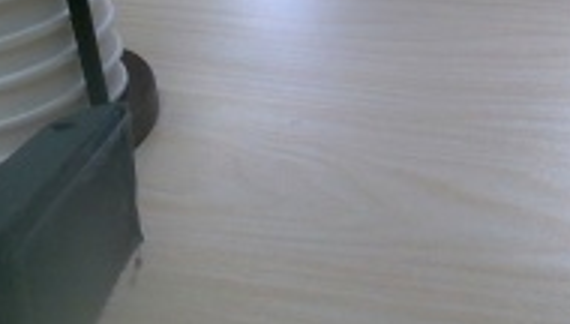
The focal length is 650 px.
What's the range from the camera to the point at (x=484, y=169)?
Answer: Roughly 21.1 centimeters.
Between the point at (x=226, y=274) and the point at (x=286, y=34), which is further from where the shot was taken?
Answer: The point at (x=286, y=34).
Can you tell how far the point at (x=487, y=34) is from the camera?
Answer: Roughly 29.1 centimeters.
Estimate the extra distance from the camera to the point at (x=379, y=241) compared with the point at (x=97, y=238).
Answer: Roughly 9.9 centimeters.
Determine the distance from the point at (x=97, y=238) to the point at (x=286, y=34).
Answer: Roughly 23.2 centimeters.
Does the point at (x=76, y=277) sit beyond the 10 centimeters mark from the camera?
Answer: No.
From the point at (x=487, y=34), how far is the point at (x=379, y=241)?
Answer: Roughly 14.5 centimeters.
